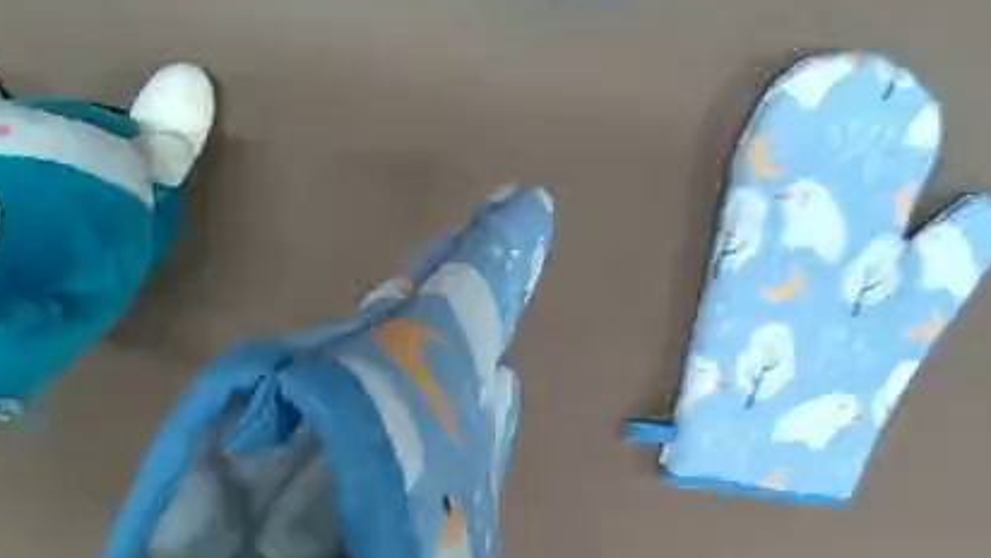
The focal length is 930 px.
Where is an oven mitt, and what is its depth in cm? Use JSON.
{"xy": [826, 306], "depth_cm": 53.0}
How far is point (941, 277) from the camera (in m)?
0.531
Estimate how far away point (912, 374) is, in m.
0.558
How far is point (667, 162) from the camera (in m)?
0.500
